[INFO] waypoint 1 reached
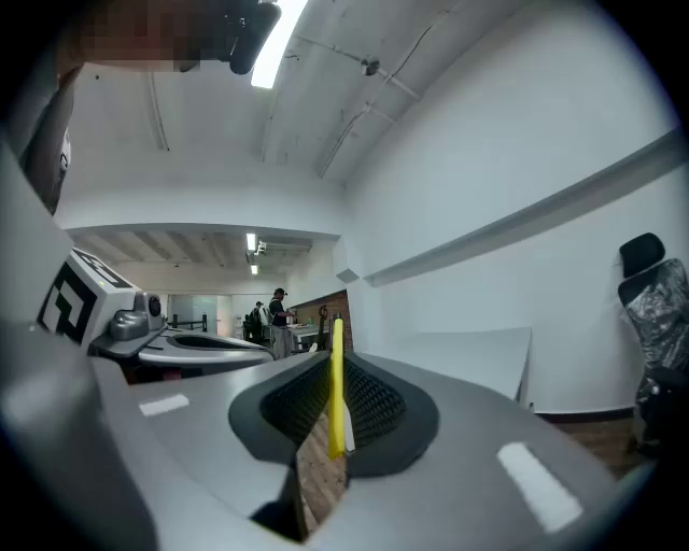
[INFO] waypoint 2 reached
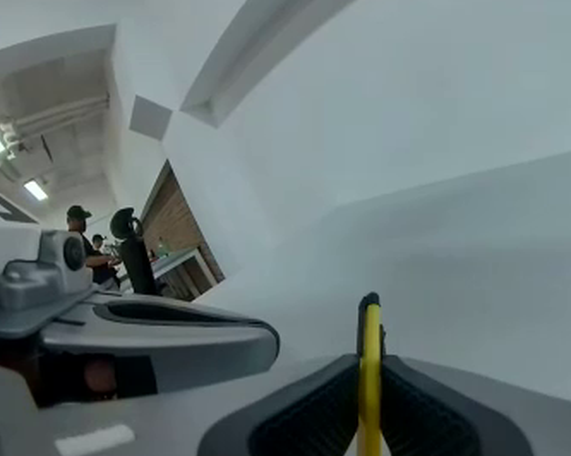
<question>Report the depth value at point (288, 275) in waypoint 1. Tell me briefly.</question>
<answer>Its depth is about 6.30 meters.</answer>
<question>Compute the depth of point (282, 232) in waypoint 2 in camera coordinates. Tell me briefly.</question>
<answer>The camera is 1.35 meters from point (282, 232) in waypoint 2.</answer>
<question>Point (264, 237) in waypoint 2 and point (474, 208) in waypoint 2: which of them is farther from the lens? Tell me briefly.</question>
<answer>Point (264, 237) in waypoint 2, I'd say.</answer>
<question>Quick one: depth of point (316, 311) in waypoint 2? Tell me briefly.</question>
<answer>Estimated at 0.33 meters.</answer>
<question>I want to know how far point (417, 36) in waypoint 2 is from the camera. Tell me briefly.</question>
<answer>The depth is 0.50 meters.</answer>
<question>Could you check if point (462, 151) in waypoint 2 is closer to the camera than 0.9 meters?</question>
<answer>yes</answer>
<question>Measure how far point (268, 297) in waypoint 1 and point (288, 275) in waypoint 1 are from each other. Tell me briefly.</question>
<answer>About 1.17 meters apart.</answer>
